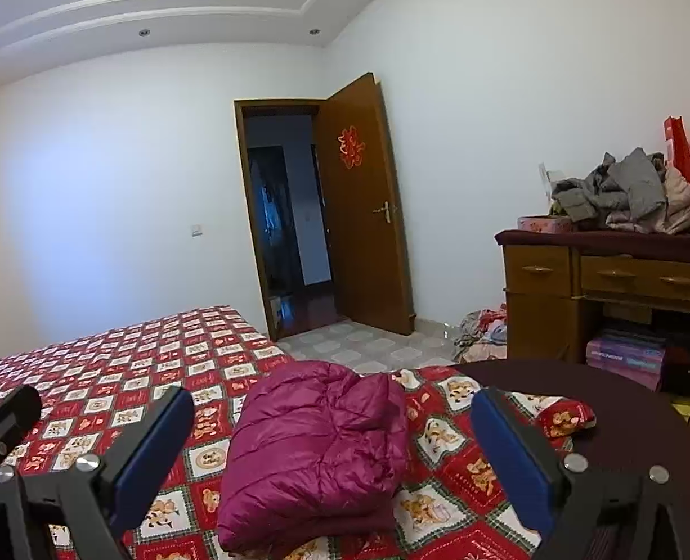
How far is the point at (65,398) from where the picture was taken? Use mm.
Approximately 675mm.
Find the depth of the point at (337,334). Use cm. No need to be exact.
Looks like 289cm.
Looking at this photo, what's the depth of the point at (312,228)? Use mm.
The depth is 4663mm.
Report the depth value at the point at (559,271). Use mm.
About 996mm.
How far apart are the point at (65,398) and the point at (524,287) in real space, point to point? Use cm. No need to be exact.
Somewhere around 151cm.
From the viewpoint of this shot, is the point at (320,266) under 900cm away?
Yes
